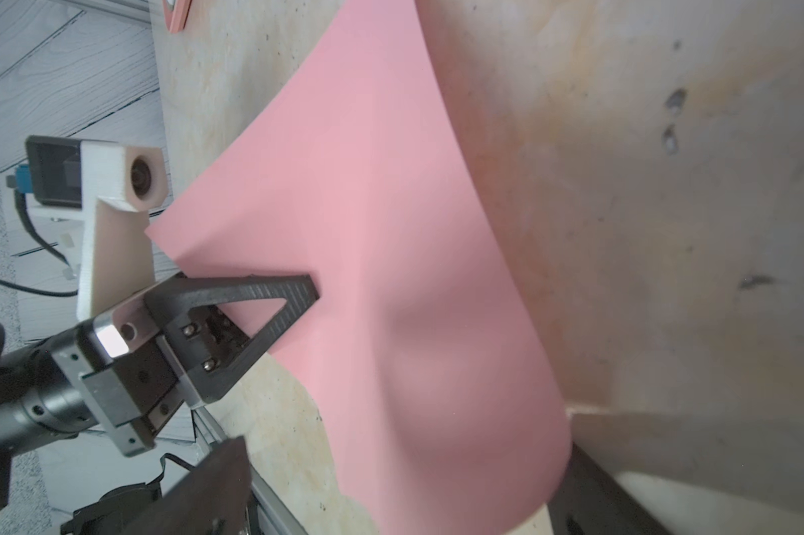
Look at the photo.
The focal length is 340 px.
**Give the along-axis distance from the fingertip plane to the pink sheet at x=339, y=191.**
9 centimeters

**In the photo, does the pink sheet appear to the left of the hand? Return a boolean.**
True

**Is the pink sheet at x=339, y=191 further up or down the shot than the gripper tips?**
Up

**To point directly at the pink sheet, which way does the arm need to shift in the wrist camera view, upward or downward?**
Up

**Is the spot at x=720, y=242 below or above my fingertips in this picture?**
Above

